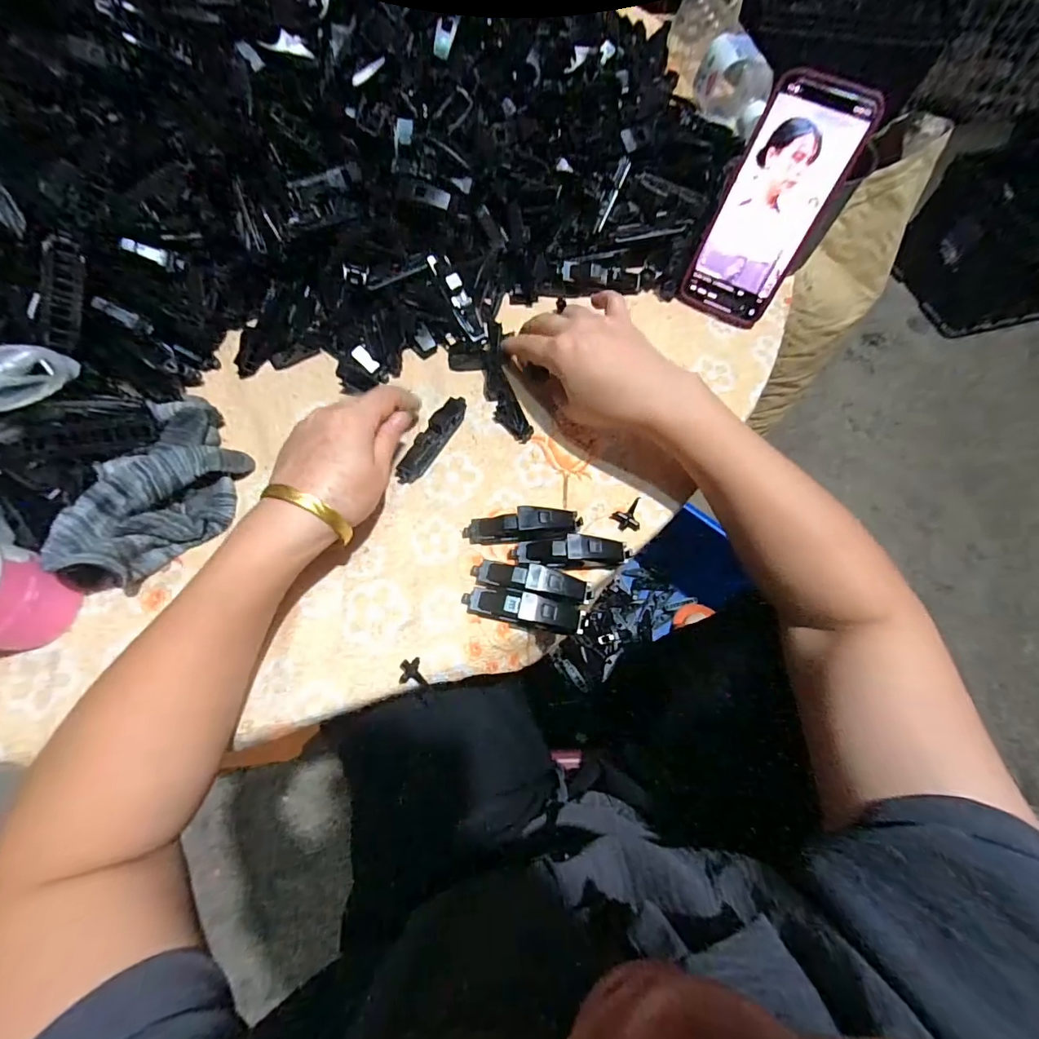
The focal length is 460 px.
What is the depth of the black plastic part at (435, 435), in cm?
35.1
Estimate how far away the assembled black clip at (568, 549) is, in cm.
32.1
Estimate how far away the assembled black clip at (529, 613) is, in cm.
30.5
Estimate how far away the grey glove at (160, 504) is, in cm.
31.3
